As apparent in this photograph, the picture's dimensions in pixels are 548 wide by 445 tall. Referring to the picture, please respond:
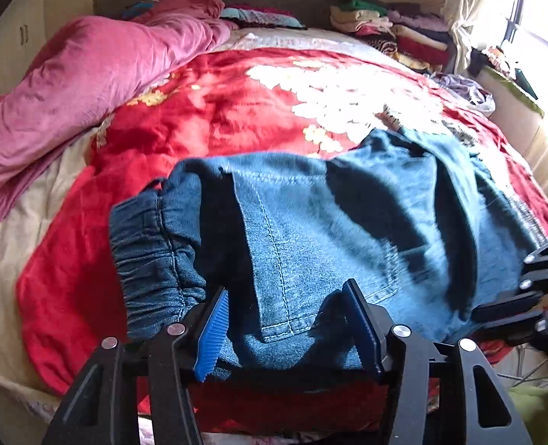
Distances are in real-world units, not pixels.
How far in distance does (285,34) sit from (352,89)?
1021 millimetres

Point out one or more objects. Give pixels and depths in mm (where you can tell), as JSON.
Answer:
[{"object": "red flowered blanket", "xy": [225, 110], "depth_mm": 276}, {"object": "pink quilt", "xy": [75, 90]}]

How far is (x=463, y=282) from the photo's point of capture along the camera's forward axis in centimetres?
14.0

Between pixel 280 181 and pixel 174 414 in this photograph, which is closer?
pixel 174 414

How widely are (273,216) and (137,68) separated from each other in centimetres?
42.6

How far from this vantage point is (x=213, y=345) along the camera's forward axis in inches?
3.13

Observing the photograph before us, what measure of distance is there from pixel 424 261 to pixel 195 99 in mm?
332

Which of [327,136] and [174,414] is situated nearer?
[174,414]

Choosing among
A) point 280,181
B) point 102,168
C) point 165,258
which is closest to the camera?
point 165,258

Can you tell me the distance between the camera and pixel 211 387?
0.11 metres

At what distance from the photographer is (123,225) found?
10.8 centimetres

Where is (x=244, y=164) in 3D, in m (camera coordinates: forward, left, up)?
(0.160, 0.021, 0.040)

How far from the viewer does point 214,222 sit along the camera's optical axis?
120 mm

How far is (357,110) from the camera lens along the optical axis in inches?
12.06

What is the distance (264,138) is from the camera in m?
0.25

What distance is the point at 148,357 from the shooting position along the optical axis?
0.06m

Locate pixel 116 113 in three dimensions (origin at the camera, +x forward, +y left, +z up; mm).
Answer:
(257, 227, 156)

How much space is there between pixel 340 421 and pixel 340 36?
1.74 meters
